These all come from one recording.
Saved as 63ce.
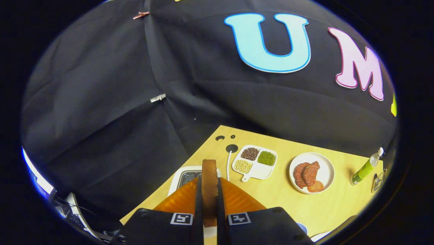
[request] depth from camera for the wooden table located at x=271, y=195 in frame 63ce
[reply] 0.338 m.
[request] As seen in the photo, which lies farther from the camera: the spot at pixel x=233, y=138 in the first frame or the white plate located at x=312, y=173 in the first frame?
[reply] The spot at pixel x=233, y=138 in the first frame.
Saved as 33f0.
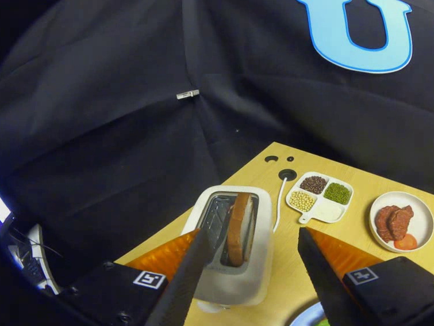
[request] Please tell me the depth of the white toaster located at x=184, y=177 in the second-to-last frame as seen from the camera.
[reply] 0.288 m.
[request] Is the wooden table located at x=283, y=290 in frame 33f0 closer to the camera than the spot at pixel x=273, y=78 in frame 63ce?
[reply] Yes.
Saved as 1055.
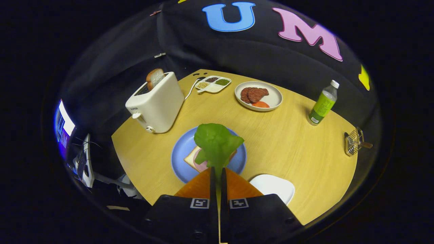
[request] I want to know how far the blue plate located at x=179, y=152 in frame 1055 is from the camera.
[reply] 0.296 m.
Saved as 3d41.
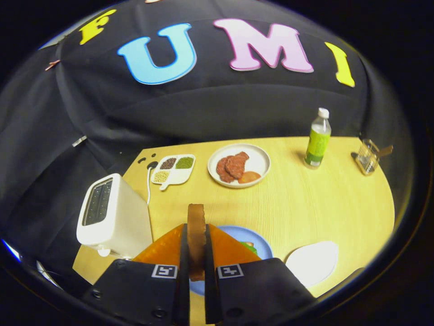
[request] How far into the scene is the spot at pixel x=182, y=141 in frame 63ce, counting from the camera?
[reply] 0.987 m.
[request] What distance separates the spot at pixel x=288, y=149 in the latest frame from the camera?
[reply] 0.524 m.
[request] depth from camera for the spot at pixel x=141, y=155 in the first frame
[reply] 0.729 m.
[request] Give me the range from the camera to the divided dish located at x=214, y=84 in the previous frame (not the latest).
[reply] 0.523 m.
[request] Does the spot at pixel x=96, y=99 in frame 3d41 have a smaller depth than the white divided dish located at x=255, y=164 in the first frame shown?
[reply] No.
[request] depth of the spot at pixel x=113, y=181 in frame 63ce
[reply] 0.551 m.
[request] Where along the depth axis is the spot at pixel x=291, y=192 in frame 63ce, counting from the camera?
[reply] 0.328 m.
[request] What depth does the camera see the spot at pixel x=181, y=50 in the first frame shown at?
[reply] 0.588 m.
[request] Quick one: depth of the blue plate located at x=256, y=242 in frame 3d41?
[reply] 0.271 m.
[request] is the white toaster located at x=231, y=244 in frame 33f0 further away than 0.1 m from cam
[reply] Yes.
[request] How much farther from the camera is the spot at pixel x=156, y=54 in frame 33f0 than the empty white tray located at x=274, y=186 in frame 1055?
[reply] 0.423 m.
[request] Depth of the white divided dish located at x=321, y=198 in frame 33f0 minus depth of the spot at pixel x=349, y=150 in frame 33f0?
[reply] -0.105 m.
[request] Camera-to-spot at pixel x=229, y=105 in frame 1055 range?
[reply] 0.431 m.
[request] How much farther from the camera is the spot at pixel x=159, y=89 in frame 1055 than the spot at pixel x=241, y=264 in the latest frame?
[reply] 0.216 m.
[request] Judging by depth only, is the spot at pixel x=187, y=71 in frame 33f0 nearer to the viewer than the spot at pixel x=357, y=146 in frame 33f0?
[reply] No.
